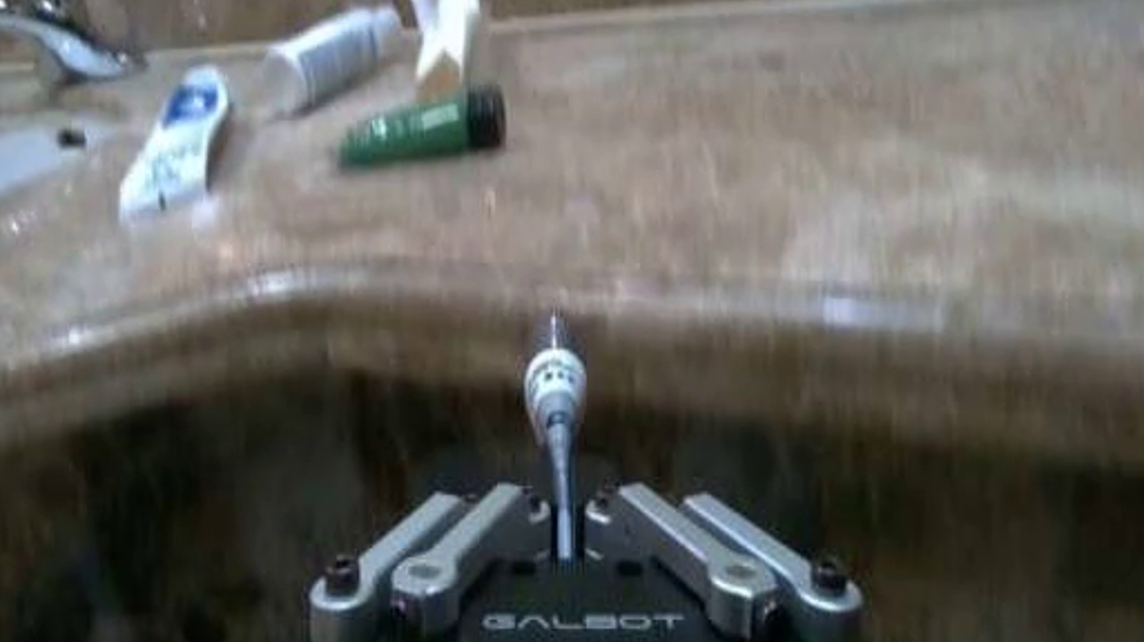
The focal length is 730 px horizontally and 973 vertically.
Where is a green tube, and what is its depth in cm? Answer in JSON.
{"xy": [458, 125], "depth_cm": 40.0}
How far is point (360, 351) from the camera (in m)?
0.316
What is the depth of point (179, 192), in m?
0.415
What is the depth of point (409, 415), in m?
0.328
